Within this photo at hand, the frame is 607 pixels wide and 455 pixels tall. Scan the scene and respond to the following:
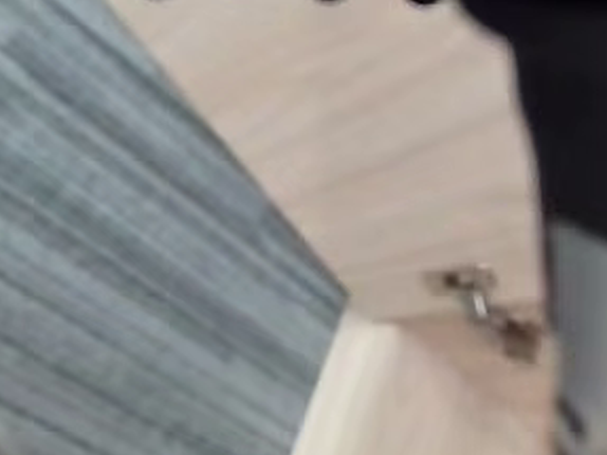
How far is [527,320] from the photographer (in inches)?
18.55

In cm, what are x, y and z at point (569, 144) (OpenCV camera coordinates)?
(2.2, -0.7, 5.2)

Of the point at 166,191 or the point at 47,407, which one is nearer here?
the point at 47,407

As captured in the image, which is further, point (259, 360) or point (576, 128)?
point (259, 360)

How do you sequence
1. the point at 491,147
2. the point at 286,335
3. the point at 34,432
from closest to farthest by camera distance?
the point at 491,147 < the point at 34,432 < the point at 286,335

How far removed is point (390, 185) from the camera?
433 mm

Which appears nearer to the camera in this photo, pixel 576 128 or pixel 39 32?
pixel 576 128

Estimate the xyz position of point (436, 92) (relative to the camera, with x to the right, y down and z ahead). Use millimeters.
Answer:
(76, -79, 357)

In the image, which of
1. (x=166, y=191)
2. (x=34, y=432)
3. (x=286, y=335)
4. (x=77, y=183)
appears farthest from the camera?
(x=286, y=335)

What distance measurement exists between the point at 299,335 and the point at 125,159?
0.213 metres

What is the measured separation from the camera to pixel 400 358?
550mm

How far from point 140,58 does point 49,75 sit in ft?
0.255

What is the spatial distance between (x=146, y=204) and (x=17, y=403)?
16.1 centimetres

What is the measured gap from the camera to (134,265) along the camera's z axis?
1.623ft

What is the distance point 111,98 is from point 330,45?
0.705 feet

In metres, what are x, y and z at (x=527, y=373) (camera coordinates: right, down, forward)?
(0.179, 0.113, 0.527)

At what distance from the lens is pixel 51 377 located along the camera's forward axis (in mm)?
448

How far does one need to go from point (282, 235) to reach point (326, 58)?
0.766 feet

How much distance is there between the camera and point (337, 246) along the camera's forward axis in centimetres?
51.5

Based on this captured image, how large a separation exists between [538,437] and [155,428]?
365 millimetres

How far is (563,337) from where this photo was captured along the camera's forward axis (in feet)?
0.203

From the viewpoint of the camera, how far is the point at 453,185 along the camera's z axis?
40.3 centimetres

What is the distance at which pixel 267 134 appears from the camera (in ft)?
1.513
